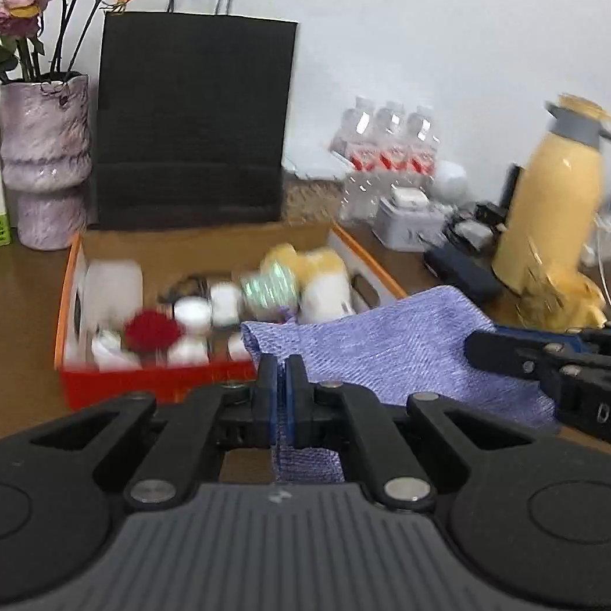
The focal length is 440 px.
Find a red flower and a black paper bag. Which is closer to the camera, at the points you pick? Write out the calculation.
Red flower: at (152, 330), depth ≈ 40.1 cm
Black paper bag: at (192, 124), depth ≈ 53.8 cm
Depths: 40.1 < 53.8
Answer: red flower
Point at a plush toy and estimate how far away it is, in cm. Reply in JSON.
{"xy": [314, 281], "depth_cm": 48.5}
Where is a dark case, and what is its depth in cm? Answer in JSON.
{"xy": [460, 268], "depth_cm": 60.0}
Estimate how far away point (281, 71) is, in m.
0.527
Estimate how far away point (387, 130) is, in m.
0.703
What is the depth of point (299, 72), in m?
0.646
